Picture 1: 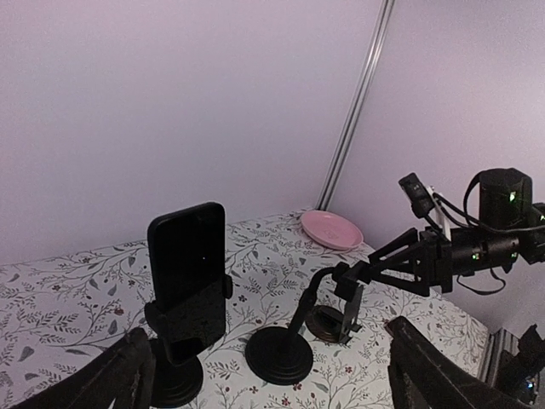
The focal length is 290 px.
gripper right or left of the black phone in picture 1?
right

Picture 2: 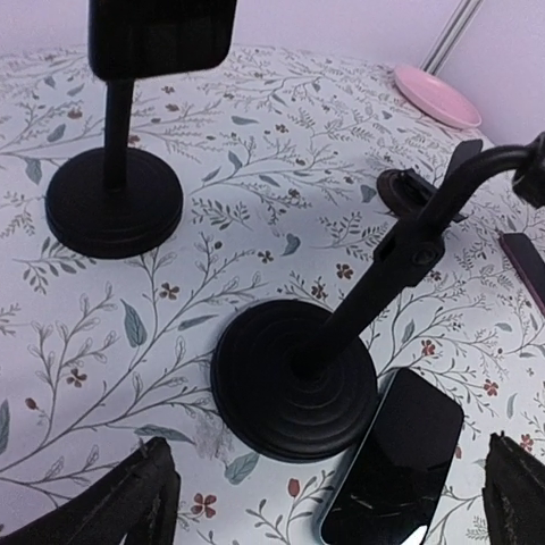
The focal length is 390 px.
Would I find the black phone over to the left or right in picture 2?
left

